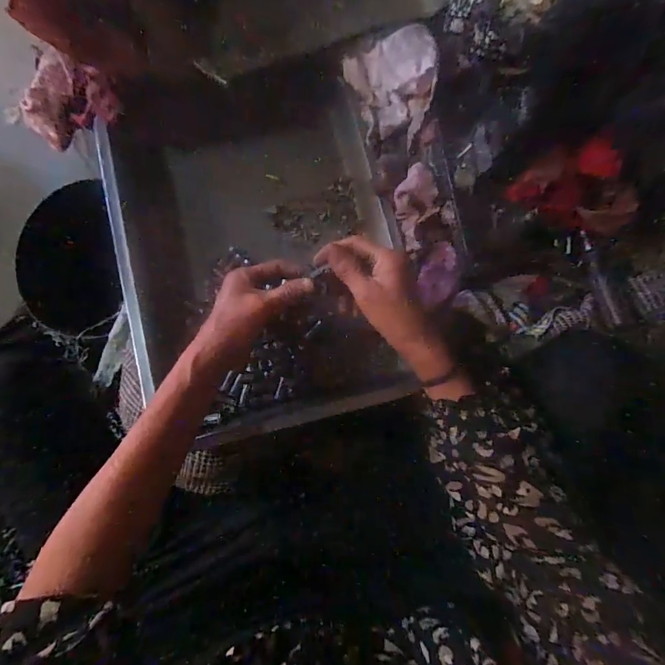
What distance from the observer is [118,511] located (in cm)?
27.3

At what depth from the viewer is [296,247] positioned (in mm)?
445

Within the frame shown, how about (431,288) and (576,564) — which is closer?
(576,564)

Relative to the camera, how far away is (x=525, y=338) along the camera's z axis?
376mm

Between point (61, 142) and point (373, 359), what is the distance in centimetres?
42.0

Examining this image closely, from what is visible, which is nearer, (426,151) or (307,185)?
(426,151)

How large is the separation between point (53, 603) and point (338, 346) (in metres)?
0.296

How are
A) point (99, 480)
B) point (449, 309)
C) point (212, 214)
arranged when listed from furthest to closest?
point (212, 214)
point (449, 309)
point (99, 480)

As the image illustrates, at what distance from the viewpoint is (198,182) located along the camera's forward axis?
437 millimetres

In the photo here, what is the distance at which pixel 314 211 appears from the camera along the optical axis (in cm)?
44.7

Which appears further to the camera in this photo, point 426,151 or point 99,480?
point 426,151

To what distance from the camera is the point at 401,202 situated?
388 millimetres

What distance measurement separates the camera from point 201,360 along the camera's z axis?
31.0cm

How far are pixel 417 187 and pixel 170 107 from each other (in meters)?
0.276

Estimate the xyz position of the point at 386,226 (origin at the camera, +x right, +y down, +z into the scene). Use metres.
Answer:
(0.058, -0.112, 0.406)

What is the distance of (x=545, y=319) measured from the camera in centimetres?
38.1

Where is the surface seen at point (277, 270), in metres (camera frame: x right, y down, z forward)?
(-0.050, -0.057, 0.351)

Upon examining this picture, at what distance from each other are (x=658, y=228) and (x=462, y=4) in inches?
11.27

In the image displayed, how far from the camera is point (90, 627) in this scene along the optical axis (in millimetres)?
237

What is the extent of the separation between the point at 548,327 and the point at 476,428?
0.442 feet

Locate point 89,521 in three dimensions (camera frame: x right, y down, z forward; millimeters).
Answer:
(-169, 131, 263)

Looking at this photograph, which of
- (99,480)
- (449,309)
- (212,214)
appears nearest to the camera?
(99,480)

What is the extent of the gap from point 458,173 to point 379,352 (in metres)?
0.194
